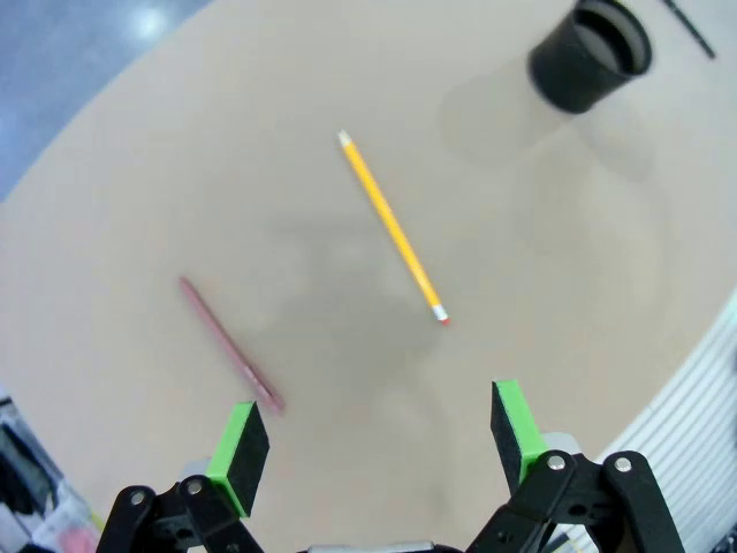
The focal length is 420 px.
**Question:** For this image, determine the depth of the point at <660, 370>.
**Answer:** 365 millimetres

**Question:** I want to know how far the point at <270, 350> is from the camera.
**Answer:** 344 millimetres

**Question:** Need depth of the point at <525, 300> from the camera.
**Answer:** 354 millimetres

**Question:** Please identify which of the point at <508, 106> and the point at <38, 121> is nearest the camera.
**Answer:** the point at <508, 106>

**Question:** What's the z-distance of the point at <491, 82> from the camera?
**Answer:** 348 millimetres

